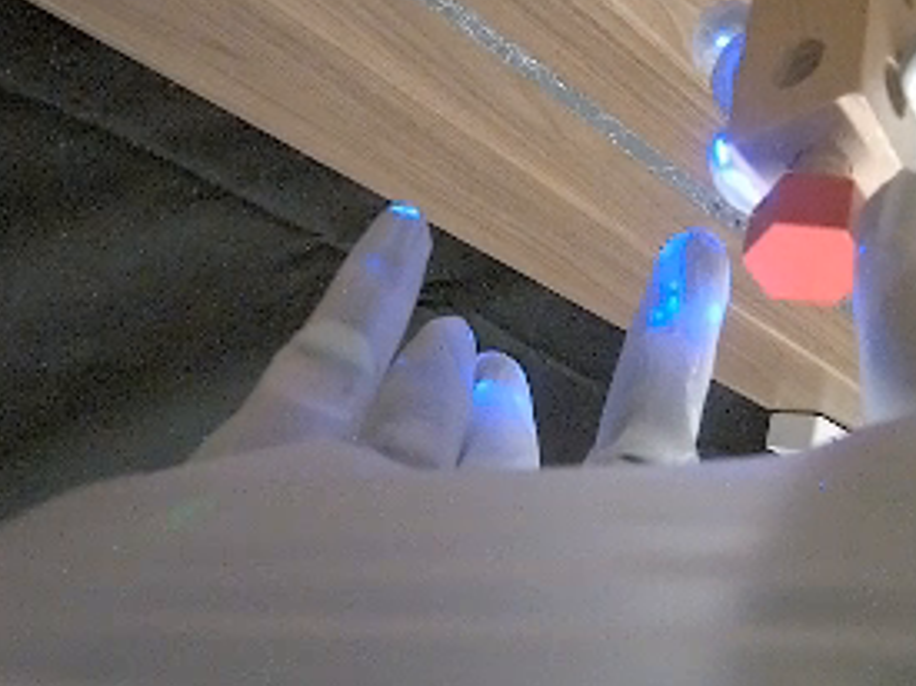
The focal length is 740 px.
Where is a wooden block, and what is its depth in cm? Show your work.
Position in the image: (824, 118)
Edge pixels: (752, 29), (905, 38)
Apparent size = √((905 − 752)² + (38 − 29)²) = 153 px
Real size ≈ 3.1 cm
Depth = focal length × real size ÷ apparent size = 740 × 3.1 ÷ 153 = 15.0 cm
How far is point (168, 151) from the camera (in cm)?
53.1
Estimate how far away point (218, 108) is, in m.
0.54
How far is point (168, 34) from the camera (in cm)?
46.4
